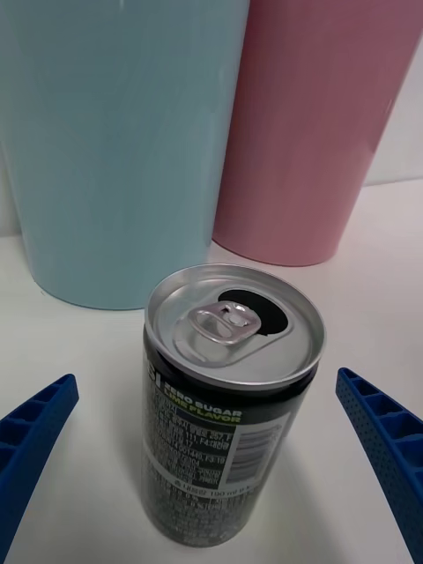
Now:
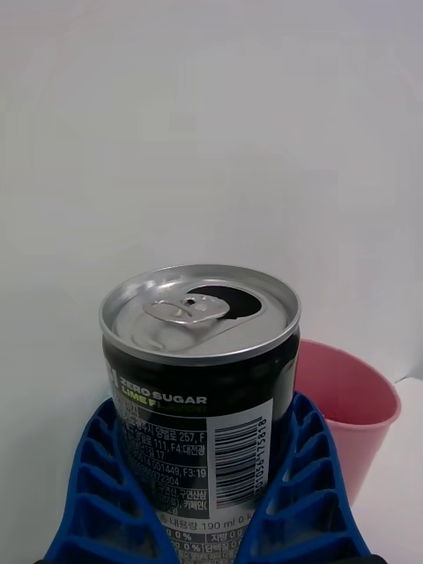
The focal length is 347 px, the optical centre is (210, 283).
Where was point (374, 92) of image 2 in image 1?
out of view
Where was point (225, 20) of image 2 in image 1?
out of view
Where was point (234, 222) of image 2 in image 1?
out of view
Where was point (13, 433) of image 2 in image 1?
out of view
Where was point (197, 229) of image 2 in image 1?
out of view
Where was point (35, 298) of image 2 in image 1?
out of view
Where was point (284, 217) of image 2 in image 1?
out of view
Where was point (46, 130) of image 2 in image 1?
out of view
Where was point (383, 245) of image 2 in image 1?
out of view
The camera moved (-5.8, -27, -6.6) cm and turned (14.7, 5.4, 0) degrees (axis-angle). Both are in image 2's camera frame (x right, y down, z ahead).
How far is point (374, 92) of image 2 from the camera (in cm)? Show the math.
In image 1: out of view, so can't triangulate
Estimated depth ~ 39.8 cm
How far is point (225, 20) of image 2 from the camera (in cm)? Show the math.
In image 1: out of view, so can't triangulate
Estimated depth ~ 26.8 cm
